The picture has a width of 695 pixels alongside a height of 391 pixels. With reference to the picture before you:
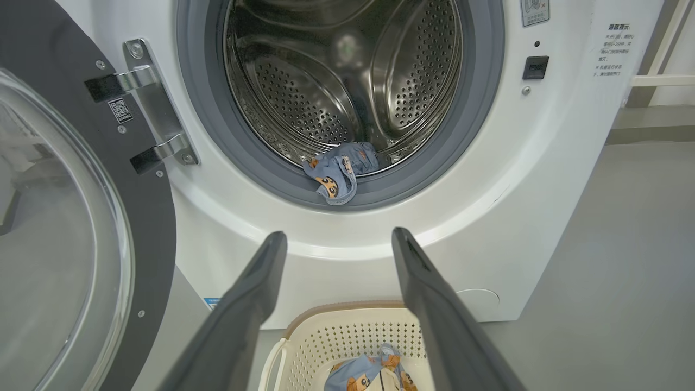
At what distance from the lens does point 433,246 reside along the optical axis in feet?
1.198

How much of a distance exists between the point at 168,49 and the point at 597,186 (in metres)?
1.102

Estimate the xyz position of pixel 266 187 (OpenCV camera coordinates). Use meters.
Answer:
(-0.100, -0.004, 0.336)

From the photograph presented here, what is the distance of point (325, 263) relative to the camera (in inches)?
15.33

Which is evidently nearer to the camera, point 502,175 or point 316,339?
point 502,175

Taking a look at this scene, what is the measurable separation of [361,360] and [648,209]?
0.873m

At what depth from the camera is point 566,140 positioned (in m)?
0.274

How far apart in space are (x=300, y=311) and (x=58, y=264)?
340 millimetres

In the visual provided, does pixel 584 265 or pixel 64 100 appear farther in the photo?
pixel 584 265

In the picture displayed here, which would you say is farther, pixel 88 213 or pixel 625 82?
pixel 625 82

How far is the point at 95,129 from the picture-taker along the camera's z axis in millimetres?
204

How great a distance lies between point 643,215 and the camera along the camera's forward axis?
67.7 cm

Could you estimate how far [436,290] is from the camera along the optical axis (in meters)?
0.075

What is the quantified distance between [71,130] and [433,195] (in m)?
0.342

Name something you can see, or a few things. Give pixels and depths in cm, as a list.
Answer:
- large round washing machine door [146,227]: 25.0 cm

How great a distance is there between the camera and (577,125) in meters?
0.265

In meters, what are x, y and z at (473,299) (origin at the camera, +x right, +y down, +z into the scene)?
(0.205, 0.177, 0.435)

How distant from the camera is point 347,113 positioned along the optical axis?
609 millimetres
